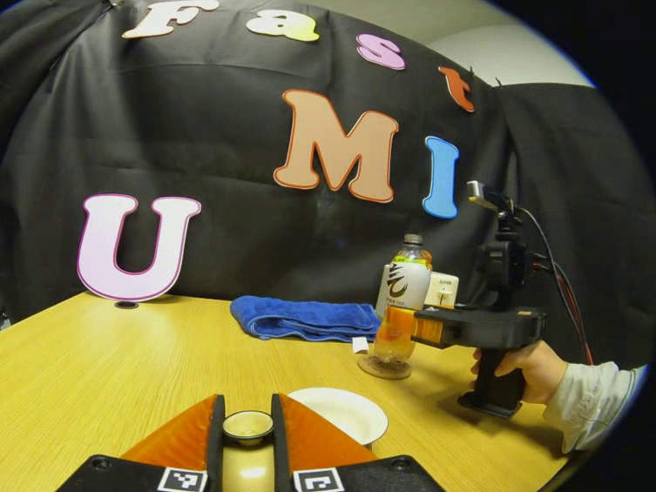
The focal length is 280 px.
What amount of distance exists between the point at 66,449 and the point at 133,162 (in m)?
0.663

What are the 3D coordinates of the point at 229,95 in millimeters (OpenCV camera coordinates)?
(-217, -457, 602)

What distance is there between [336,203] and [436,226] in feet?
1.180

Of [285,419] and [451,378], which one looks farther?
[451,378]

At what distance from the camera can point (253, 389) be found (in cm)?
26.4

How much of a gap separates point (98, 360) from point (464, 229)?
3.417 feet

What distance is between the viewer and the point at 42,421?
86 mm

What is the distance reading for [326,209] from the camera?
723 mm

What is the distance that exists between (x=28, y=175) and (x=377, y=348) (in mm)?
848

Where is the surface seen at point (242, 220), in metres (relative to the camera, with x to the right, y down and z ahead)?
(-0.201, -0.072, 0.645)

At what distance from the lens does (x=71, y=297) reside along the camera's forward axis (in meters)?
0.455

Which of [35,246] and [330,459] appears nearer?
[330,459]

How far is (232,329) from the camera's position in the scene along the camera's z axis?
456 millimetres

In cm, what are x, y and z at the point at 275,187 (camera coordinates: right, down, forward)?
(-12.2, -16.5, 67.1)

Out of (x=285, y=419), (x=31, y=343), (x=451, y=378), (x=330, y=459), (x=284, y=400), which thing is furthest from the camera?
(x=451, y=378)

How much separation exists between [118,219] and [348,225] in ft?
1.920

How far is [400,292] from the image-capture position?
0.368 m

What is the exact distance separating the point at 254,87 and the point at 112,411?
81.5 cm

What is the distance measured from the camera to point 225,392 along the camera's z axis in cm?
24.5

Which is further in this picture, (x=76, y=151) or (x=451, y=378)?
(x=76, y=151)

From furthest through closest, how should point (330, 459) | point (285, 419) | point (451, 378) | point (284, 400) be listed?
point (451, 378) → point (284, 400) → point (285, 419) → point (330, 459)

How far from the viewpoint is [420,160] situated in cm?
82.9

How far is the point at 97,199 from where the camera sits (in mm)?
483
